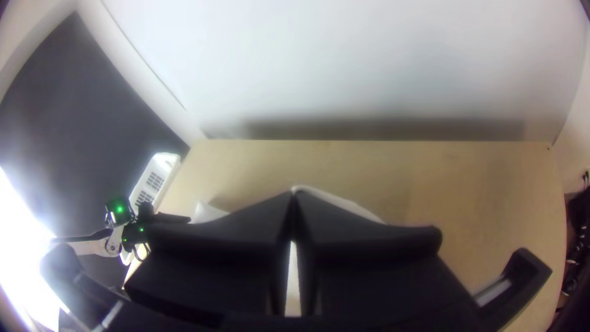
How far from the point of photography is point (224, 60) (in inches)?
27.79

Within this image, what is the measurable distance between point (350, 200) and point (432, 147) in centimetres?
20.7

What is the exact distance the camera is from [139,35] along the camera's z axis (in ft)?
2.450

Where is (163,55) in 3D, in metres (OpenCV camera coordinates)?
(-0.643, -0.414, 0.817)

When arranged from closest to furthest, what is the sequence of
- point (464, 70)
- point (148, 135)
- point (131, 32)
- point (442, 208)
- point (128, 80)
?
1. point (442, 208)
2. point (464, 70)
3. point (131, 32)
4. point (128, 80)
5. point (148, 135)

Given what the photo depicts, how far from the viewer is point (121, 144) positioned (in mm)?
1262

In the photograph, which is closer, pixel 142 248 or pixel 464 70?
pixel 464 70

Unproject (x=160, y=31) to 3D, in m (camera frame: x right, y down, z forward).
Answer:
(-0.584, -0.474, 0.680)

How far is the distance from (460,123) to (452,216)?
39.2 cm

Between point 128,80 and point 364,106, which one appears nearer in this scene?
point 364,106

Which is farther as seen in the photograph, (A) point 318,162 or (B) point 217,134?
(B) point 217,134

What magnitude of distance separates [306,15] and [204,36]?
397mm

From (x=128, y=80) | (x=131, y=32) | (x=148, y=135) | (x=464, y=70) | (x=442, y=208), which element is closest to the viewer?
(x=442, y=208)

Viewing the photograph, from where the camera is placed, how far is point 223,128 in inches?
45.80

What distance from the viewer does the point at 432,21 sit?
1.125 ft

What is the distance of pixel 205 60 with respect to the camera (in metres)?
0.744

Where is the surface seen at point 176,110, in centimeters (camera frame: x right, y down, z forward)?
(-81.6, -20.4, 126.9)

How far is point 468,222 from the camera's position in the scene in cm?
25.0

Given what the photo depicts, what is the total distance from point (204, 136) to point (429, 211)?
1.416 m

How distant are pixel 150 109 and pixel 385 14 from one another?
1.818 metres

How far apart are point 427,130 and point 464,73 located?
0.813 ft

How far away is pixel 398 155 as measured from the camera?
0.407 metres

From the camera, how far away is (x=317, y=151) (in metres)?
0.514
